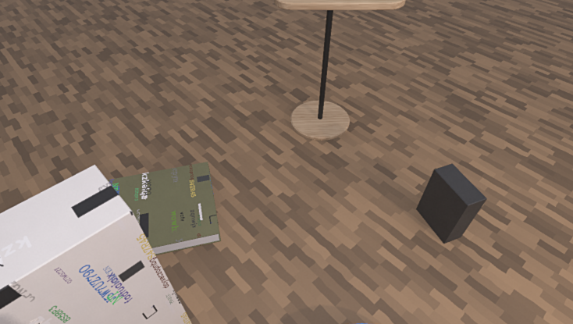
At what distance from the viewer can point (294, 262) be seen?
1.490 feet

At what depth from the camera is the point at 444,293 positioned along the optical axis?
0.428m

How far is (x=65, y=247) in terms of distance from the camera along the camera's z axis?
21.7cm

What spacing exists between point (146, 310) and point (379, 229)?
31.1cm

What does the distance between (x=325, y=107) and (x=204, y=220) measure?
12.42 inches

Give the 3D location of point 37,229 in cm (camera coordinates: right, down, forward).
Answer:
(-16.0, 4.3, 22.6)

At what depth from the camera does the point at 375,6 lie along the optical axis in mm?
401

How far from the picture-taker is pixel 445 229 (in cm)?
46.3

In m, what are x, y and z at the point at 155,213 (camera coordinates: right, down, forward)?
(-0.178, 0.070, 0.482)

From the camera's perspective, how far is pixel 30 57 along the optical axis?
798 mm

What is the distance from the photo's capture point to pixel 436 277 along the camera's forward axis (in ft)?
1.450

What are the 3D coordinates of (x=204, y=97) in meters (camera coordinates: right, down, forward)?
(-0.160, -0.125, 0.697)

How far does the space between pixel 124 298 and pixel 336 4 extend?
0.357 meters

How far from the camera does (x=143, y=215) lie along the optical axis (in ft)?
1.573

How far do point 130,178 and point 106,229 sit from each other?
31.8 centimetres

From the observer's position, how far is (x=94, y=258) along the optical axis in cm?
23.5

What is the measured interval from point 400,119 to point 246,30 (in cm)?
45.4
